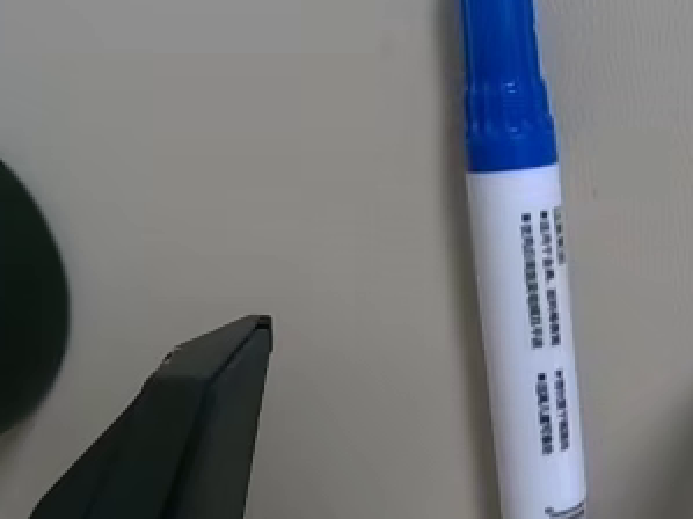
Q: Tell me how far into the scene the blue-capped marker at <534, 404> sits, measured from the camera. Answer in cm.
A: around 14 centimeters
Q: camera to the point at <47, 147> distance pls
Answer in cm.
A: around 17 centimeters
Q: What distance separates the point at <168, 126> from the blue-capped marker at <534, 404>? Answer in cm.
A: around 8 centimeters
Q: How far away does the point at <279, 45> sit from the point where this was shot? Answer in cm.
A: around 15 centimeters
